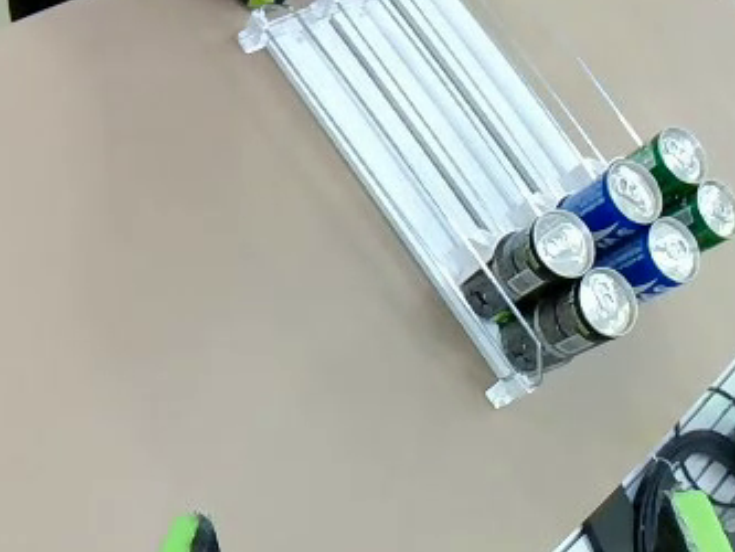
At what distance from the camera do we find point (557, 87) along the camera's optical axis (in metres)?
0.778

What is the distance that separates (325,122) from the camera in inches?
25.84

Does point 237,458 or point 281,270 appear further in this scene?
point 281,270

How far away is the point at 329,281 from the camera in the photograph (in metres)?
0.618

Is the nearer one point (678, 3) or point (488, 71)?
point (488, 71)

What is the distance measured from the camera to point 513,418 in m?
0.638

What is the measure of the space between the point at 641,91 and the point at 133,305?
1.924 ft

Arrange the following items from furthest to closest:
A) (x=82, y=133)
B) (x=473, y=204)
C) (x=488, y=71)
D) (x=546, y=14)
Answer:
(x=546, y=14)
(x=488, y=71)
(x=473, y=204)
(x=82, y=133)

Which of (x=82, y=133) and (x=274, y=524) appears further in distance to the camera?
(x=82, y=133)

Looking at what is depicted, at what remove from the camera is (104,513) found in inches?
19.74

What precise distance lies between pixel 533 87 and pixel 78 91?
43.0 cm

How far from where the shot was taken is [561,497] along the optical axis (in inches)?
24.83

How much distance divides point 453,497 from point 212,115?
35.5 centimetres

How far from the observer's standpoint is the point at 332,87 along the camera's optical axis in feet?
2.190

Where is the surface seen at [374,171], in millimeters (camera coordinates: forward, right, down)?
(656, 5, -86)

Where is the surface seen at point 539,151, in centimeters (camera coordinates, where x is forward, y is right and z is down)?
(73.4, 16.1, -11.7)

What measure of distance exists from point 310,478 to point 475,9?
488 millimetres

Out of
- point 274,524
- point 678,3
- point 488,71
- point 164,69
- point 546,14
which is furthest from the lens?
point 678,3

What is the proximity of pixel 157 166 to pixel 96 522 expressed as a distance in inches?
10.51

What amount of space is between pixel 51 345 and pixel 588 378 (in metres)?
0.442

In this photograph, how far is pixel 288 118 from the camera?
2.135ft

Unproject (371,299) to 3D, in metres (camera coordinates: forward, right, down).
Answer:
(0.626, 0.003, 0.018)

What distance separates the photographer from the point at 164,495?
1.705ft
